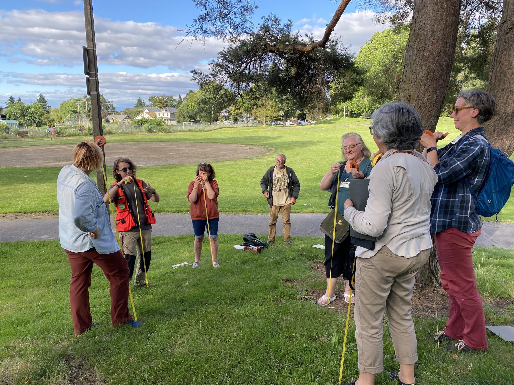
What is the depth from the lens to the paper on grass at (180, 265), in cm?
593.8
